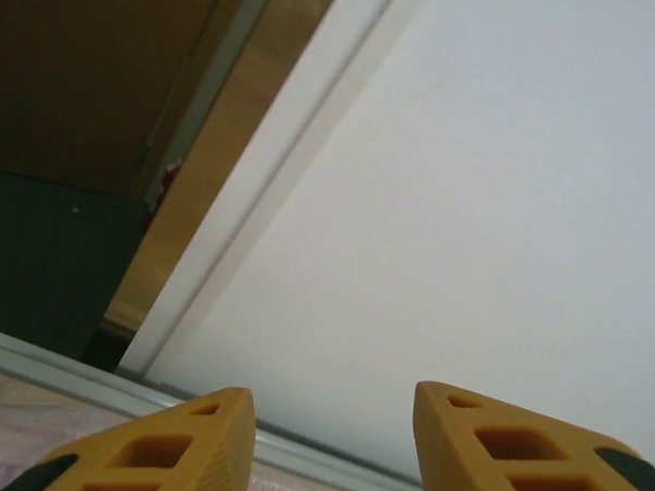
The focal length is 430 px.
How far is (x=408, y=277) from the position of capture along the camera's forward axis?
517mm

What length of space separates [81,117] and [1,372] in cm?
137.3

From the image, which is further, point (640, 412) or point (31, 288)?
point (31, 288)

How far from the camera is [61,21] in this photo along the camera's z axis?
135.9 centimetres

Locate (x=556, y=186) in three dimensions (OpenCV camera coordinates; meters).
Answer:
(0.246, -0.063, 0.456)

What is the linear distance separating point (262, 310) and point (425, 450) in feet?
1.55

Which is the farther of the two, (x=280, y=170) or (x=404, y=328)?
(x=404, y=328)

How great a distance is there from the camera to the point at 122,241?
1.78 meters

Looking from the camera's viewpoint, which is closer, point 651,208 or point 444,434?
point 444,434

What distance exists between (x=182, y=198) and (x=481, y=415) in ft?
1.42

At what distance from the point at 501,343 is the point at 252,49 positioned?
47.4cm

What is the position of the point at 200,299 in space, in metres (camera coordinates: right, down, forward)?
(-0.159, 0.068, 0.532)

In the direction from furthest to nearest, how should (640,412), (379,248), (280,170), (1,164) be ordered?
(1,164) > (640,412) > (379,248) > (280,170)

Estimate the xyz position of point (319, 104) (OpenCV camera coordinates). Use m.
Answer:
(-0.007, -0.135, 0.410)

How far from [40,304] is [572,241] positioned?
151.2cm

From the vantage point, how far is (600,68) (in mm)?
394

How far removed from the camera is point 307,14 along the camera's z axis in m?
0.37

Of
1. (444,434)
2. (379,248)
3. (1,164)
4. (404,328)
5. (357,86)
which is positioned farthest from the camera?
(1,164)

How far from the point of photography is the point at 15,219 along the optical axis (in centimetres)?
154.6

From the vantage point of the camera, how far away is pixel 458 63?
1.284 ft

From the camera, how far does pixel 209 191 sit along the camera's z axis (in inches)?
17.83

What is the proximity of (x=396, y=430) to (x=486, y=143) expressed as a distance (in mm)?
462

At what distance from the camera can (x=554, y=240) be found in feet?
1.61
